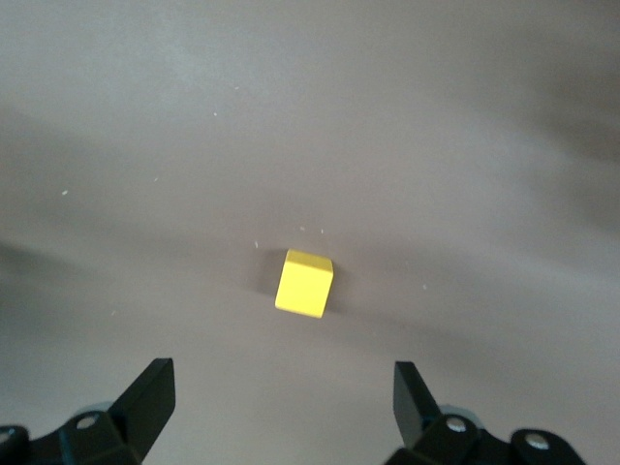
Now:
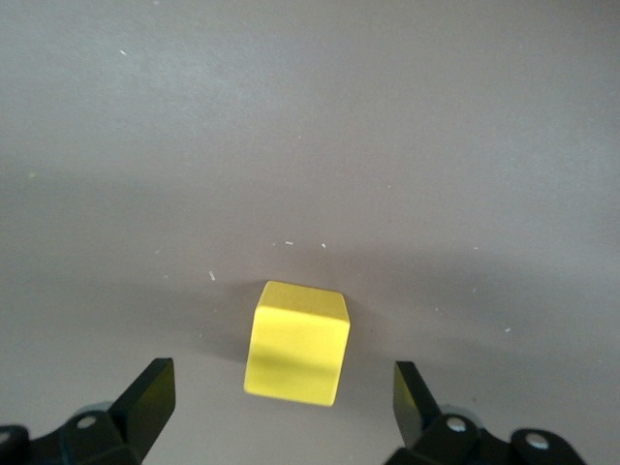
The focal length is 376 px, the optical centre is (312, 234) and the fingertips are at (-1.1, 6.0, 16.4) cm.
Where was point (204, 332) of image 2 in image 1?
[250, 277]
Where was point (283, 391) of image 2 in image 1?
[296, 307]
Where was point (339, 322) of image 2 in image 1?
[327, 273]
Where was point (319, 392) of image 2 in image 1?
[314, 310]
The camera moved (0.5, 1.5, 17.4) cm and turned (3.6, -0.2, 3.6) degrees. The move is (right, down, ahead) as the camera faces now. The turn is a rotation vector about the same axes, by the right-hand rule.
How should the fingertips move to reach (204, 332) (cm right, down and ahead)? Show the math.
In image 1: (250, 277)
Lens distortion: small
Without the rotation = (250, 277) rotated by (-3.6, 0.2, -3.6) degrees = (254, 305)
Shift in x = 254 − 204 = 50 px
Pixels from centre = 254 − 312 = -58 px
Depth = (focal length × move right − pixels from centre × move ahead) / shift = (376 × 0.5 − (-58) × 17.4) / 50 = (188 − (-1009.2)) / 50 = 1197.2 / 50 = 23.9 cm
Right of the camera = (x − centre x) × depth / focal length = (204 − 312) × 23.9 / 376 = -6.9 cm
Down from the camera = (y − centre y) × depth / focal length = (332 − 234) × 23.9 / 376 = 6.2 cm
Offset = (right, down, depth) − fingertips = (-6.9, 6.2, 23.9) − (-1.1, 6.0, 16.4) = (-5.8, 0.2, 7.5) cm
Between the fingers? no
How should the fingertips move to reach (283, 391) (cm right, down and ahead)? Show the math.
In image 1: (296, 307)
Lens distortion: small
Without the rotation = (296, 307) rotated by (-3.6, 0.2, -3.6) degrees = (303, 333)
Shift in y = 333 − 391 = -58 px
Pixels from centre = 333 − 234 = 99 px
Depth = (focal length × move down − pixels from centre × move ahead) / shift = (376 × 1.5 − 99 × 17.4) / (-58) = (564 − 1722.6) / (-58) = -1158.6 / (-58) = 20.0 cm
Right of the camera ≈ -1.6 cm
Down from the camera ≈ 8.5 cm
Offset = (right, down, depth) − fingertips = (-1.6, 8.5, 20.0) − (-1.1, 6.0, 16.4) = (-0.5, 2.5, 3.6) cm
Between the fingers? no
